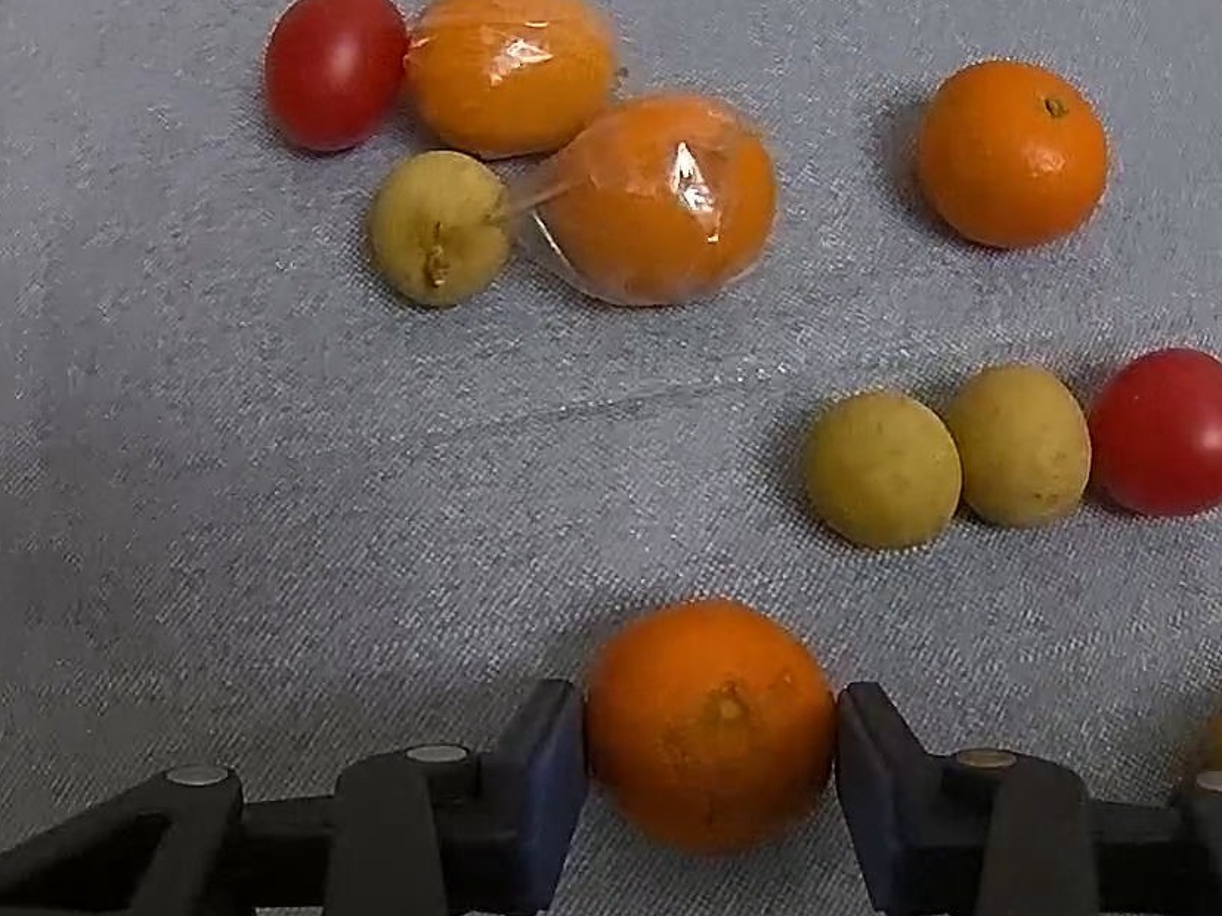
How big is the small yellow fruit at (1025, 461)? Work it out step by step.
True size ≈ 2.8 cm
Edge pixels: (1002, 367), (1040, 523)
Apparent size = √((1040 - 1002)² + (523 - 367)²) = 161 px
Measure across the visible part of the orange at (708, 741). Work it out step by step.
True size ≈ 3.5 cm
Edge pixels: (708, 599), (708, 853)
Apparent size = 853 - 599 = 254 px
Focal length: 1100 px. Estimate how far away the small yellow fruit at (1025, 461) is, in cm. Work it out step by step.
Distance = focal length · true size / apparent size = 1100 · 2.8 / 161 = 19.1 cm
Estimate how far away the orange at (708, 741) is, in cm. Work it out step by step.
Distance = focal length · true size / apparent size = 1100 · 3.5 / 254 = 15.2 cm
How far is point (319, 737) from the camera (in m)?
0.173
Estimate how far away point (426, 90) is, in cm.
19.5
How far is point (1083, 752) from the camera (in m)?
0.184
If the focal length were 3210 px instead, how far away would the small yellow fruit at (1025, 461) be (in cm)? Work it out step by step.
Distance = focal length · true size / apparent size = 3210 · 2.8 / 161 = 55.8 cm
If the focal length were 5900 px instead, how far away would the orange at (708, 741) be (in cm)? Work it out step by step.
Distance = focal length · true size / apparent size = 5900 · 3.5 / 254 = 81.3 cm
